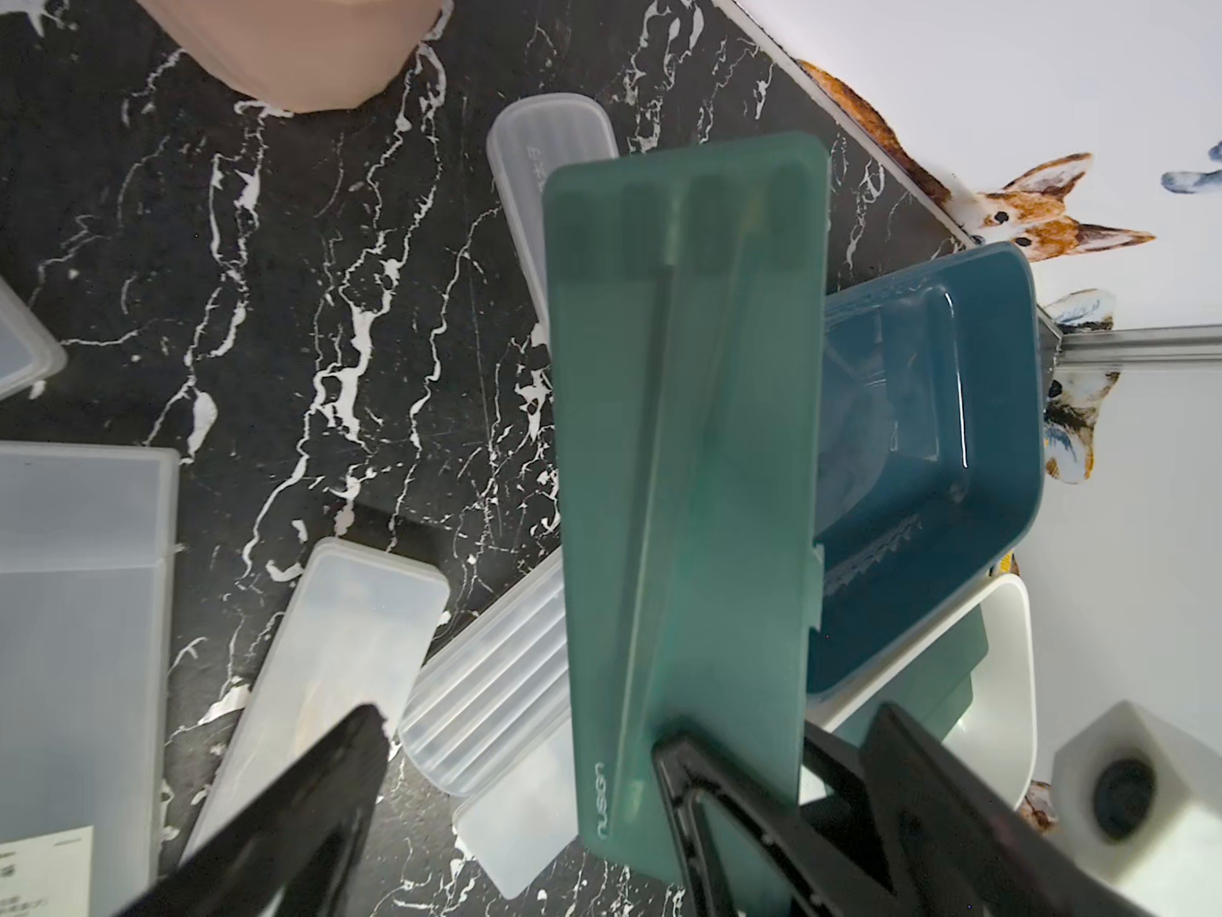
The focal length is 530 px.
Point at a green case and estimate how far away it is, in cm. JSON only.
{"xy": [685, 238], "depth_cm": 11.2}
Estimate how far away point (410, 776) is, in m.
0.301
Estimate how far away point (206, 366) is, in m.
0.240
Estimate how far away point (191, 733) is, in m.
0.247
